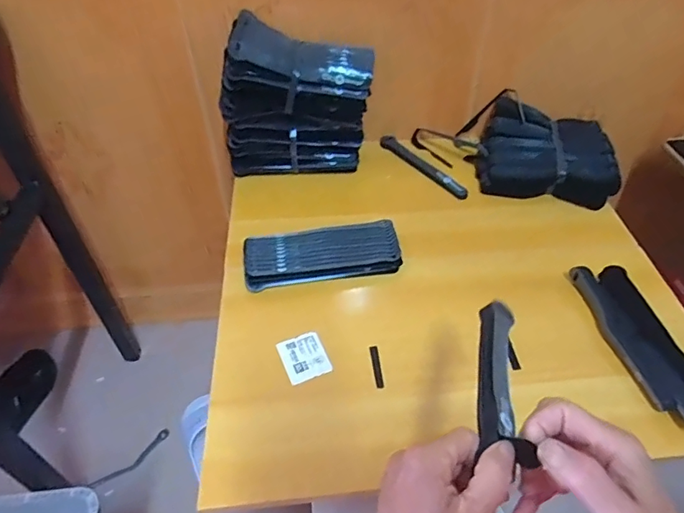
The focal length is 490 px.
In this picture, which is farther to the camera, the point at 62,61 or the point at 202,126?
the point at 202,126

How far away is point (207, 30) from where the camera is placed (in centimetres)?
73.5

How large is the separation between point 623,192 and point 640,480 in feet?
3.022

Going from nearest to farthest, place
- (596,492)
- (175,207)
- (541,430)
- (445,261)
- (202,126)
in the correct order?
1. (596,492)
2. (541,430)
3. (445,261)
4. (202,126)
5. (175,207)

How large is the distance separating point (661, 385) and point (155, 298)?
0.994 m

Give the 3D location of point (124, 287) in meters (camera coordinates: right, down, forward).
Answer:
(-0.475, 0.068, 1.101)

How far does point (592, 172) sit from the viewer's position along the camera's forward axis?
0.753 m

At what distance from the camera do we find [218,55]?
0.761 m

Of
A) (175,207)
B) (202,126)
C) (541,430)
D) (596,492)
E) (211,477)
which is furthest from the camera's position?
(175,207)

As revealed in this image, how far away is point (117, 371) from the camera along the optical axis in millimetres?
1141

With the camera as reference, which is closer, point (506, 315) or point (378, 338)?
point (506, 315)

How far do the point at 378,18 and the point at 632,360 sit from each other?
2.080 ft

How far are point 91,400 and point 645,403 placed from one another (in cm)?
107.2

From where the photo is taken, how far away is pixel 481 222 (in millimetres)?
757

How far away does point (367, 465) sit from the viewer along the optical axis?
490 millimetres

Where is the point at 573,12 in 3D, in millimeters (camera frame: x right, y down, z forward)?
(470, -494, 962)

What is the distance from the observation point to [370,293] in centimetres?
62.8

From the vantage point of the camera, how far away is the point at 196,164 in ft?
2.980

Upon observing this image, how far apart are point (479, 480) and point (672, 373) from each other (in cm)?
38.2

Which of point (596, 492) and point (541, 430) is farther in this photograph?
point (541, 430)

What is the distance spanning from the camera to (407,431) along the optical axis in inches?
19.80

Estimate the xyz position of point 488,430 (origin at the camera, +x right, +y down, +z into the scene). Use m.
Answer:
(0.092, 0.109, 0.300)

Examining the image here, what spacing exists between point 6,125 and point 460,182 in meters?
0.687
